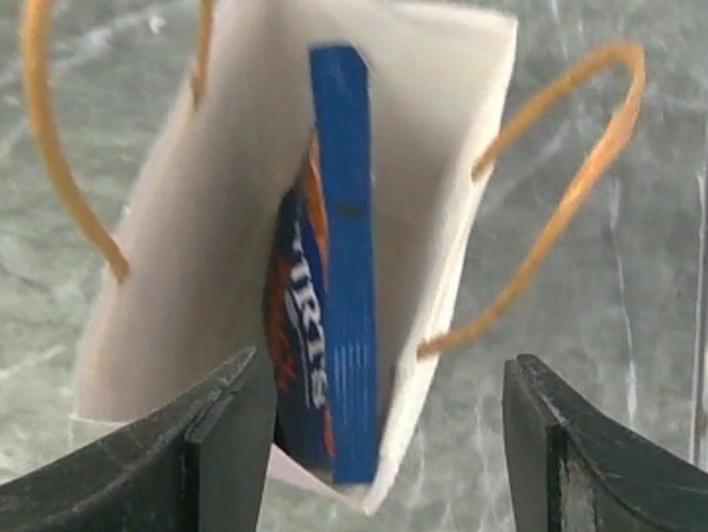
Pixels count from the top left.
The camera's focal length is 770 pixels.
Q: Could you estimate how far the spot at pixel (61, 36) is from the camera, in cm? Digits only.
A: 42.9
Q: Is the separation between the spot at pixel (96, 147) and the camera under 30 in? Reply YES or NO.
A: YES
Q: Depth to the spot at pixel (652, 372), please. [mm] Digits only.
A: 429
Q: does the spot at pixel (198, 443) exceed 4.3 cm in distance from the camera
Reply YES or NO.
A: YES
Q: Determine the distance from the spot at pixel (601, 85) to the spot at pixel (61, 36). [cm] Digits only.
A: 31.5
